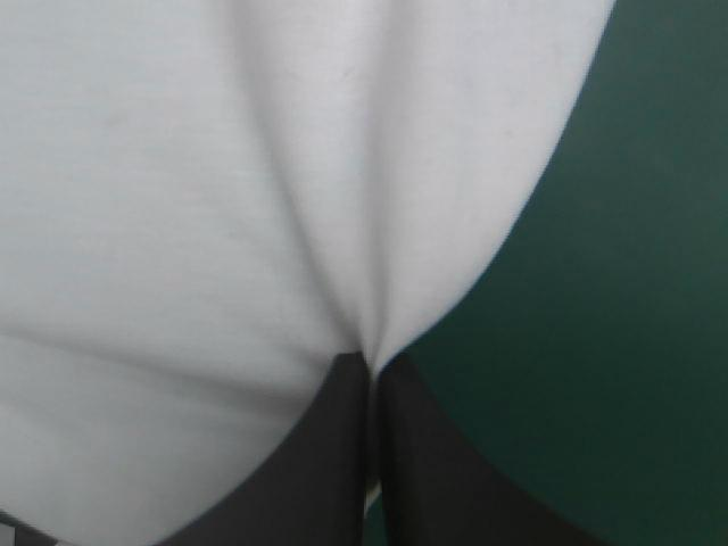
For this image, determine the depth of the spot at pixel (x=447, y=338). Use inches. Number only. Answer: 8.0
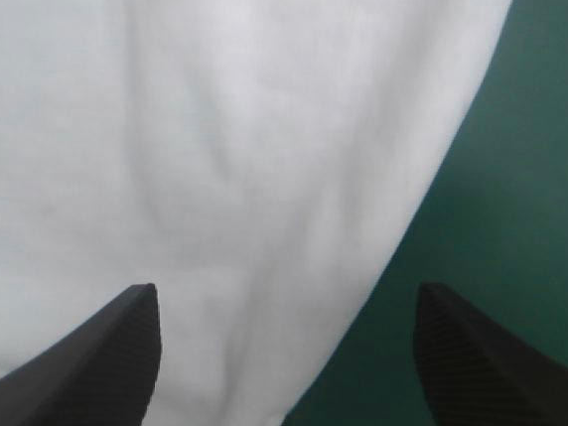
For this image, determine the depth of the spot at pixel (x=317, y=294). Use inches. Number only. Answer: 6.7
